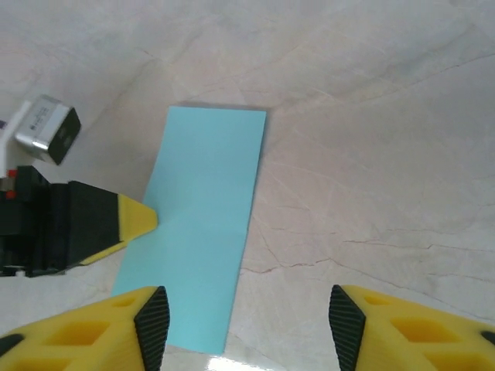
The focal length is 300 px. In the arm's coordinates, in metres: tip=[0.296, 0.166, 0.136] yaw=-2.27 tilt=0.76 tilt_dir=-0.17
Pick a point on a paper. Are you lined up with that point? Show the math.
Paper: at (199, 189)
Where the gripper would land if lowered straight down: (330, 268)
Gap right in the image ≈ -0.106 m
Gap up in the image ≈ 0.064 m
Image right, in the arm's axes = (cos(yaw), sin(yaw)) = (cos(-2.27), sin(-2.27)) = (-0.644, -0.765)
Image up, in the arm's axes = (-sin(yaw), cos(yaw)) = (0.765, -0.644)
Move = gap right * image right + gap up * image up = -0.106 * (-0.644, -0.765) + 0.064 * (0.765, -0.644) = (0.117, 0.040) m
Target = tip + move = (0.296, 0.166) + (0.117, 0.040) = (0.413, 0.206) m
Length of the move = sqrt(0.117^2 + 0.040^2) = 0.124 m
Lined up (within 0.02 m)? 0.124 >= 0.02, so no
